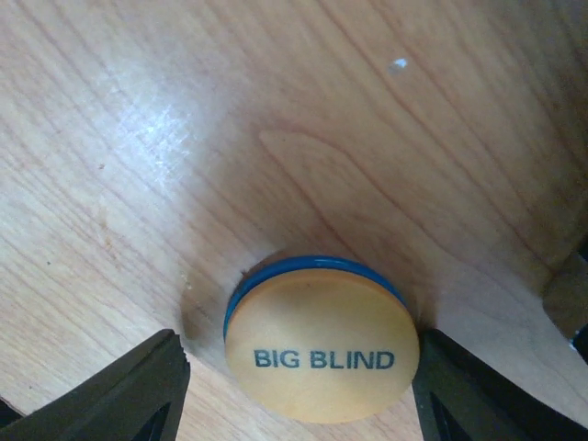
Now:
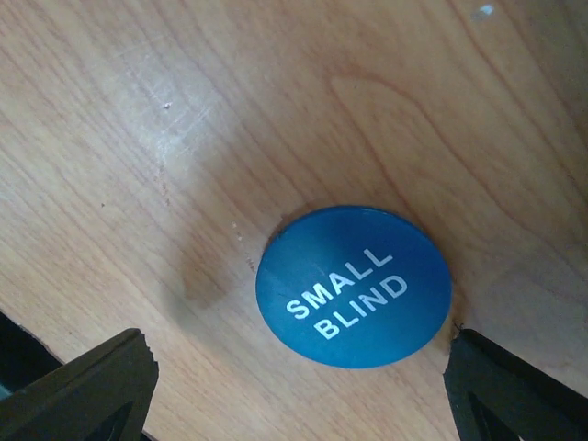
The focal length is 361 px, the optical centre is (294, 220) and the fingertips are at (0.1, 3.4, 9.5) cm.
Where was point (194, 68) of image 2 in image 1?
[124, 131]
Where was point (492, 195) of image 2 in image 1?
[429, 233]
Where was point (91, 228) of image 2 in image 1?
[39, 285]
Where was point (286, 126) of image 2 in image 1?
[220, 180]
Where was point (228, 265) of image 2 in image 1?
[182, 313]
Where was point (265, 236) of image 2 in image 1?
[215, 285]
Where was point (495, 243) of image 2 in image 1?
[437, 276]
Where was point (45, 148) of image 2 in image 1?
out of view
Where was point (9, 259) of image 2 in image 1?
out of view
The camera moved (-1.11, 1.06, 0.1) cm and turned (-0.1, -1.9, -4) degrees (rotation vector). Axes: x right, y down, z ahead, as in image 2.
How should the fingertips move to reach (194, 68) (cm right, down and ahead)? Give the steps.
Match in image 1: (124, 131)
Lens distortion: small
Corrected for the turn = (124, 131) rotated by (0.1, 1.9, 4) degrees = (145, 121)
Disparity in y = 121 - 68 = 53 px
Pixels from centre = 121 - 220 = -99 px
Depth = (focal length * move down - pixels from centre * move ahead) / disparity = (361 * 1.06 - (-99) * 0.1) / 53 = (382.66 - (-9.9)) / 53 = 392.56 / 53 = 7.4 cm
Right of the camera = (x - centre x) * depth / focal length = (194 - 294) * 7.4 / 361 = -2.0 cm
Down from the camera = (y - centre y) * depth / focal length = (68 - 220) * 7.4 / 361 = -3.1 cm
Offset = (right, down, depth) - fingertips = (-2.0, -3.1, 7.4) - (0.1, 3.4, 9.5) = (-2.1, -6.5, -2.1) cm
Between the fingers? no
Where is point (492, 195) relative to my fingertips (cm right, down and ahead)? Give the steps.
Match in image 1: (429, 233)
Lens distortion: small
Corrected for the turn = (429, 233) rotated by (0.1, 1.9, 4) degrees = (442, 242)
Disparity in x = 442 - 492 = -50 px
Pixels from centre = 442 - 294 = 148 px
Depth = (focal length * move right - pixels from centre * move ahead) / disparity = (361 * (-1.11) - 148 * 0.1) / (-50) = (-400.71 - 14.8) / (-50) = -415.51 / (-50) = 8.3 cm
Right of the camera = (x - centre x) * depth / focal length = (492 - 294) * 8.3 / 361 = 4.6 cm
Down from the camera = (y - centre y) * depth / focal length = (195 - 220) * 8.3 / 361 = -0.6 cm
Offset = (right, down, depth) - fingertips = (4.6, -0.6, 8.3) - (0.1, 3.4, 9.5) = (4.5, -4.0, -1.2) cm
Between the fingers? no
